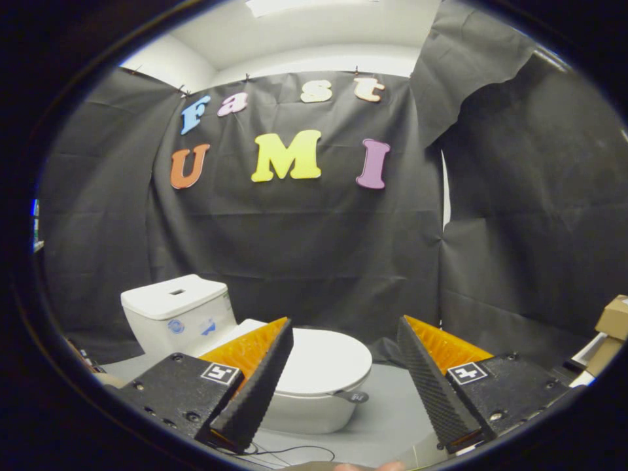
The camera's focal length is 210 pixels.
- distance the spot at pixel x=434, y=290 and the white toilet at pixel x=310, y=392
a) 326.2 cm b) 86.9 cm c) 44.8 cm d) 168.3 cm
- b
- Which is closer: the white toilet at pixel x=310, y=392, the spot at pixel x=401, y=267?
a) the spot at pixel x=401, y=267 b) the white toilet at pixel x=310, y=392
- b
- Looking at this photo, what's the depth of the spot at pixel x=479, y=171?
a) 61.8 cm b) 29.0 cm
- a
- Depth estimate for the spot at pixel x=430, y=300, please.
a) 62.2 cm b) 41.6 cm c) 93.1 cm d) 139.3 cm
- c
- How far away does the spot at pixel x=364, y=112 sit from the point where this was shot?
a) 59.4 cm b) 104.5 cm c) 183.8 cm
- b
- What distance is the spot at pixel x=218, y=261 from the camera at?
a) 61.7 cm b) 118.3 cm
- b
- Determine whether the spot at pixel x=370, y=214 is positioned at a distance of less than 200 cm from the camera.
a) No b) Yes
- b
